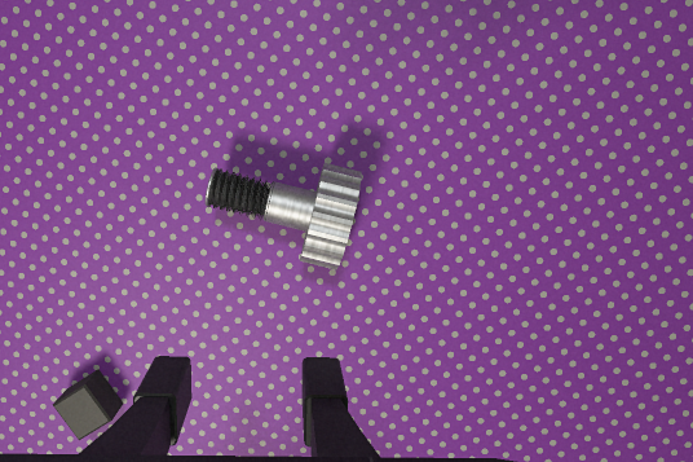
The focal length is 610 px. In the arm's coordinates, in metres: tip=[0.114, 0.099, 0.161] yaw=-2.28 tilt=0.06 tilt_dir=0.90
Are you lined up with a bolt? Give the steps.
Bolt: pixel (296, 207)
Where the gripper would land: (283, 247)
Offset right in the image ≈ 0.008 m
Offset up in the image ≈ 0.026 m
Image right, in the arm's axes = (cos(yaw), sin(yaw)) = (cos(-2.28), sin(-2.28)) = (-0.651, -0.759)
Image up, in the arm's axes = (-sin(yaw), cos(yaw)) = (0.759, -0.651)
Move = offset right · image right + offset up · image up = 0.008 · (-0.651, -0.759) + 0.026 · (0.759, -0.651) = (0.015, -0.023) m
Target = tip + move = (0.114, 0.099) + (0.015, -0.023) = (0.129, 0.076) m
Length of the move = √(0.015² + (-0.023)²) = 0.027 m
Lined up (within 0.02 m)? 0.027 ≥ 0.02, so no
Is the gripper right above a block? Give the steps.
Block: pixel (88, 404)
Where the gripper would land: (283, 247)
Offset right in the image ≈ -0.101 m
Offset up in the image ≈ -0.081 m
Image right, in the arm's axes = (cos(yaw), sin(yaw)) = (cos(-2.28), sin(-2.28)) = (-0.651, -0.759)
Image up, in the arm's axes = (-sin(yaw), cos(yaw)) = (0.759, -0.651)
Move = offset right · image right + offset up · image up = -0.101 · (-0.651, -0.759) + (-0.081) · (0.759, -0.651) = (0.004, 0.129) m
Target = tip + move = (0.114, 0.099) + (0.004, 0.129) = (0.118, 0.228) m
Length of the move = √(0.004² + 0.129²) = 0.129 m
Lined up (within 0.02 m)? 0.129 ≥ 0.02, so no
